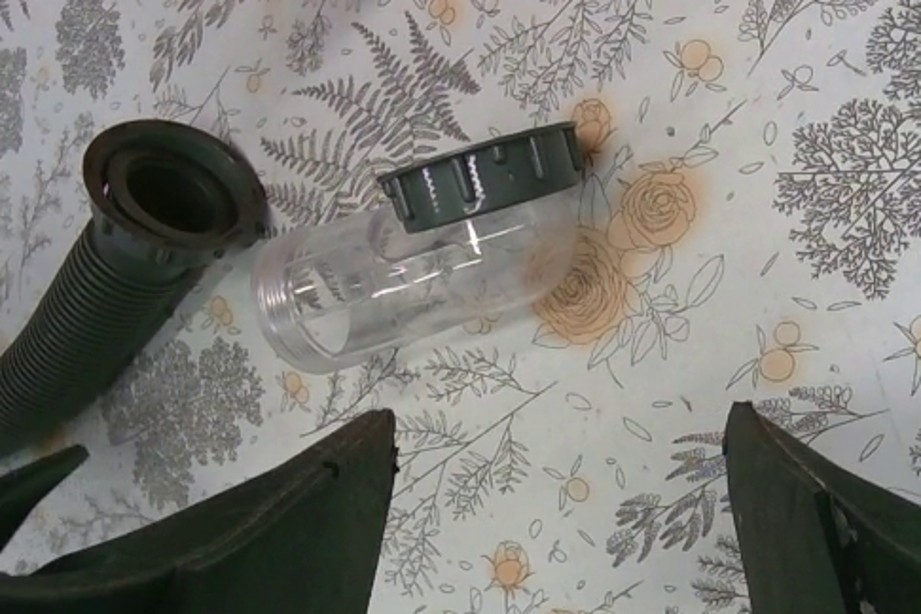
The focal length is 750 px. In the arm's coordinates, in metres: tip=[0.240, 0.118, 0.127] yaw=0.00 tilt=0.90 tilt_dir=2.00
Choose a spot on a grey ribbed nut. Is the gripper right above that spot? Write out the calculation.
Grey ribbed nut: pixel (482, 184)
Spot straight below the gripper: (725, 366)
Error right in the image ≈ -0.057 m
Error up in the image ≈ 0.057 m
Image right, in the arm's axes = (cos(yaw), sin(yaw)) = (cos(0.00), sin(0.00)) = (1.000, 0.000)
Image up, in the arm's axes = (-sin(yaw), cos(yaw)) = (0.000, 1.000)
Move = error right * image right + error up * image up = -0.057 * (1.000, 0.000) + 0.057 * (0.000, 1.000) = (-0.057, 0.057) m
Goal = tip + move = (0.240, 0.118) + (-0.057, 0.057) = (0.183, 0.175) m
Length of the move = sqrt((-0.057)^2 + 0.057^2) = 0.081 m
Lined up (within 0.02 m)? 0.081 >= 0.02, so no
